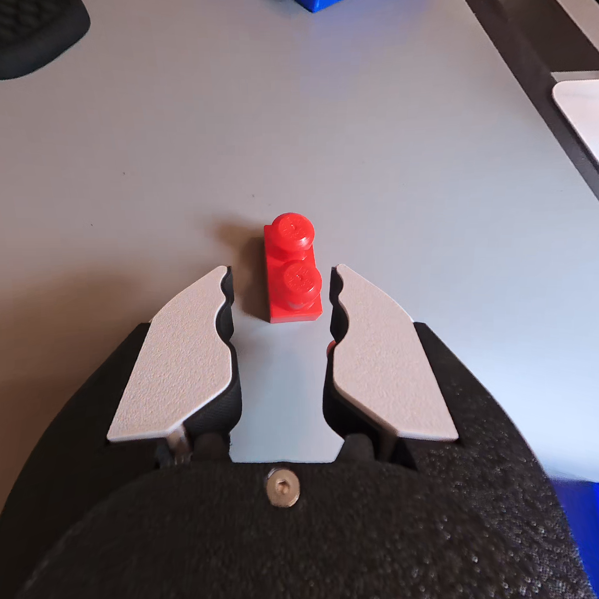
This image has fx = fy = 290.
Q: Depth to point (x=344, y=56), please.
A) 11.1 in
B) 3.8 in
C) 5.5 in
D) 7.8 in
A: A) 11.1 in
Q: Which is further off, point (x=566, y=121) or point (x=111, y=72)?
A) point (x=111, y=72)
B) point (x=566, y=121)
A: B) point (x=566, y=121)
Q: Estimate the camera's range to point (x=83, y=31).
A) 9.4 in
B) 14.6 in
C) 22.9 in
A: A) 9.4 in
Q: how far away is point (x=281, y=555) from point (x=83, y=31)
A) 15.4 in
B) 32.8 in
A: A) 15.4 in
